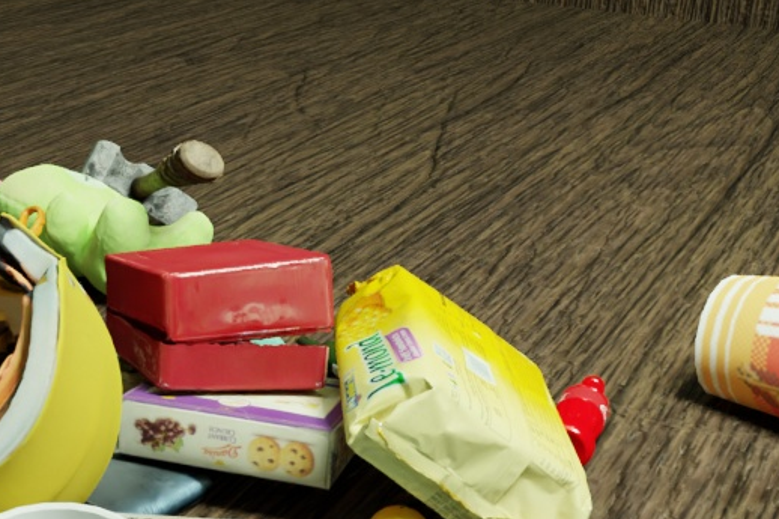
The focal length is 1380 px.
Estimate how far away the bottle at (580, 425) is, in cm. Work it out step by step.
Edges: (562, 392), (591, 458)
Real size across the view ≈ 5.2 cm
Size in the image = √((591 - 562)² + (458 - 392)²) = 72 px
Distance = focal length · real size / size in the image = 1380 · 5.2 / 72 = 99.7 cm
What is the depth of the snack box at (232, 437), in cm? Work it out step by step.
Edges: (118, 435), (344, 435)
Real size across the view ≈ 15.3 cm
Size in the image = 344 - 118 = 226 px
Distance = focal length · real size / size in the image = 1380 · 15.3 / 226 = 93.4 cm
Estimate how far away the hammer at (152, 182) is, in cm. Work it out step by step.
Edges: (80, 171), (224, 171)
Real size across the view ≈ 13.0 cm
Size in the image = 224 - 80 = 144 px
Distance = focal length · real size / size in the image = 1380 · 13.0 / 144 = 124.6 cm
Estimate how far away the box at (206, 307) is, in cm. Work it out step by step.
Edges: (104, 318), (335, 318)
Real size across the view ≈ 16.1 cm
Size in the image = 335 - 104 = 231 px
Distance = focal length · real size / size in the image = 1380 · 16.1 / 231 = 96.2 cm
